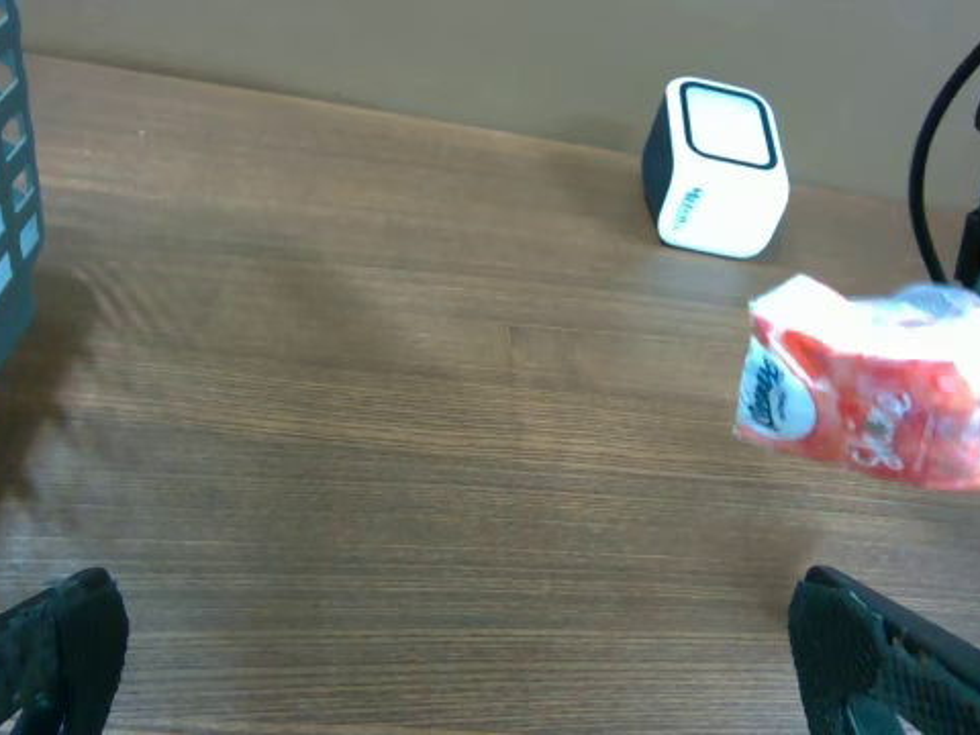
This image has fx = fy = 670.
[request] Which way should I jog the tool to line it up with the snack bag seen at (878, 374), left or right?
[reply] right
[request] Work out how far the snack bag is from the camera's viewpoint. Measure in m. A rough figure will do. Digits only.
[reply] 0.16
